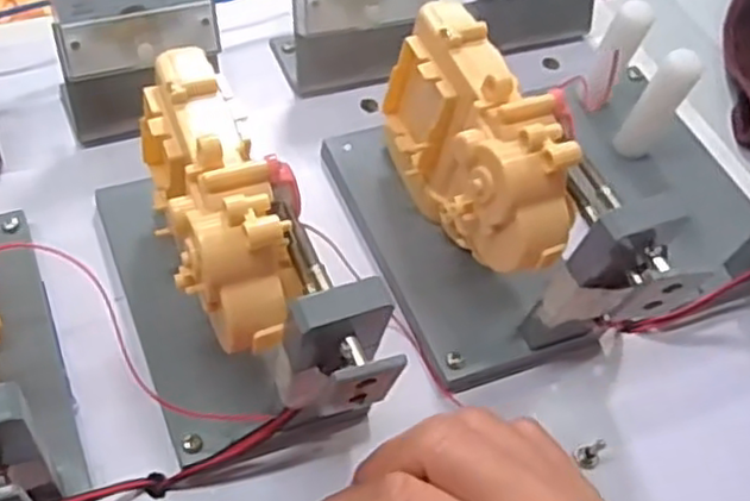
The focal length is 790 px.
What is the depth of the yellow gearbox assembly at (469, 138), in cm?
28.2
